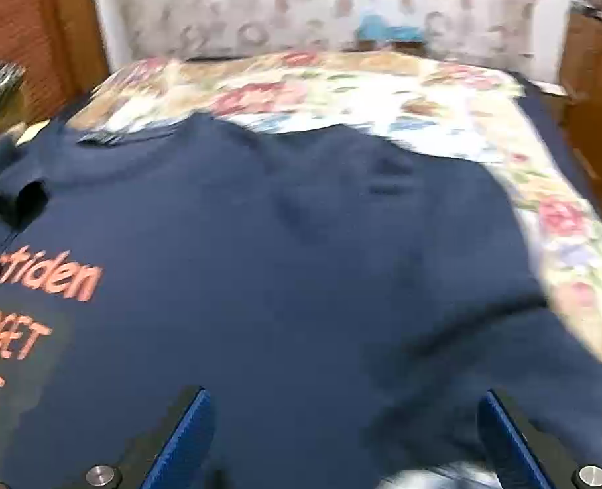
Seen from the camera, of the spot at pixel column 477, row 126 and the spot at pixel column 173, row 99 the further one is the spot at pixel column 173, row 99.
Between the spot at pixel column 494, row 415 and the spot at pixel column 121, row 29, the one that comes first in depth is the spot at pixel column 494, row 415.
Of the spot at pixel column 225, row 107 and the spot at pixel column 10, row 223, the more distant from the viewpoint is the spot at pixel column 225, row 107.
